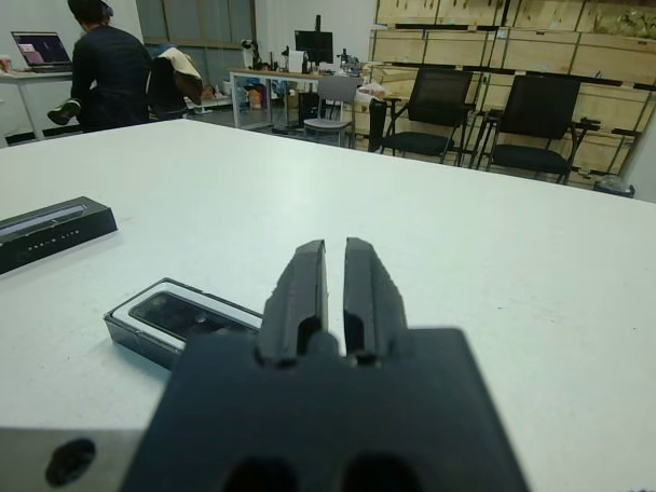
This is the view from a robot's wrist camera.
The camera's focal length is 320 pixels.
Prompt: Estimate how far from the lens point (x=480, y=313) is.
A. 25.4cm
B. 45.7cm
C. 14.1cm
Response: A.

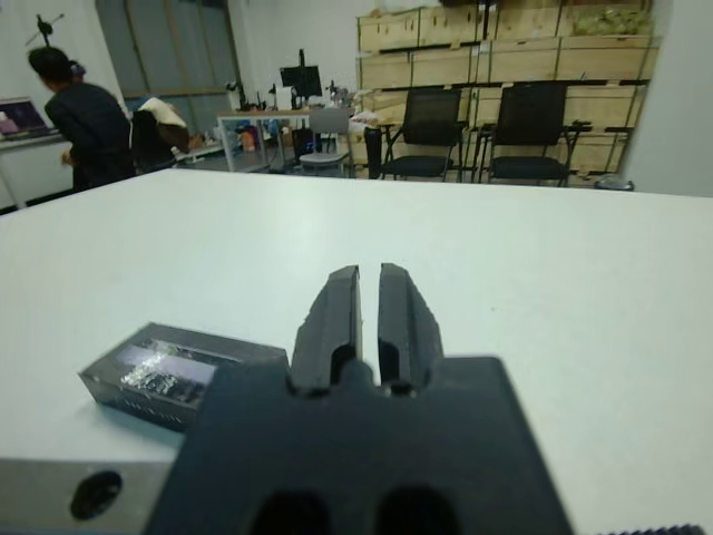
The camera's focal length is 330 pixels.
Prompt: Estimate how far from the lens point (x=539, y=284) is.
A. 49.0cm
B. 31.1cm
Response: B.

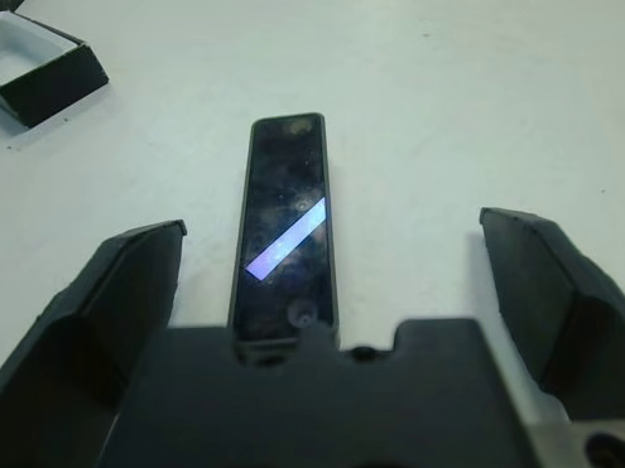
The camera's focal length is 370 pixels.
Prompt: Estimate how far from the lens point (x=207, y=212) is.
A. 9.1cm
B. 5.7cm
C. 14.5cm
D. 3.6cm
Response: C.

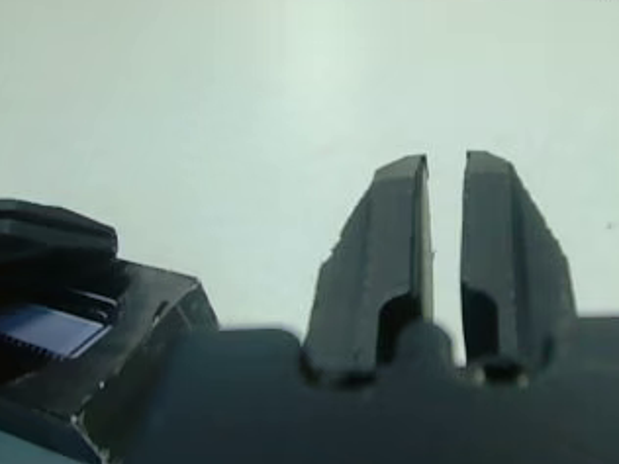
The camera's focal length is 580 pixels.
Prompt: Estimate how far from the lens point (x=545, y=26) is.
A. 29.0cm
B. 47.4cm
Response: B.

